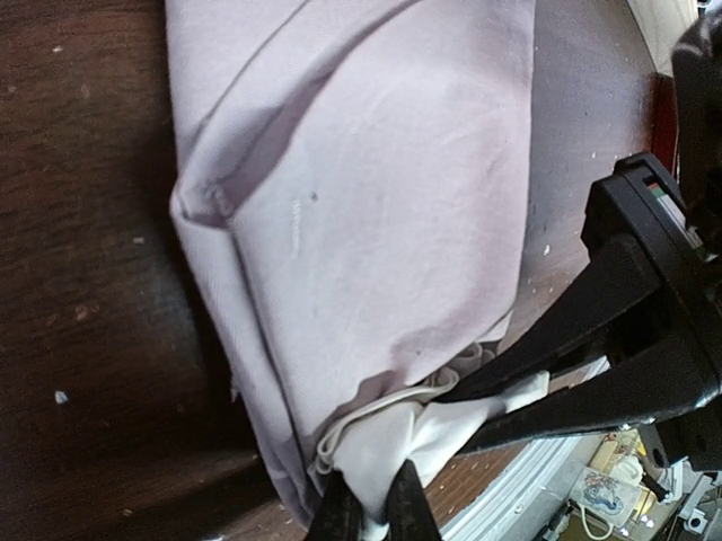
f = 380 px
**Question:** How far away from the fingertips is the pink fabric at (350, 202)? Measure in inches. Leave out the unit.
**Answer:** 2.8

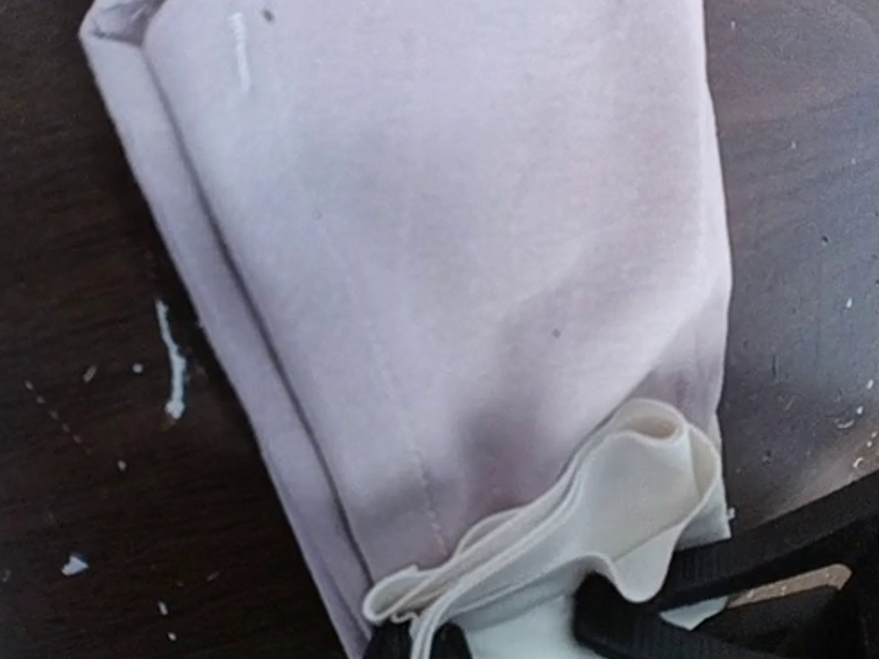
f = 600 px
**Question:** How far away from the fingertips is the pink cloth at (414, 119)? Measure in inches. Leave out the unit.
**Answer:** 3.3

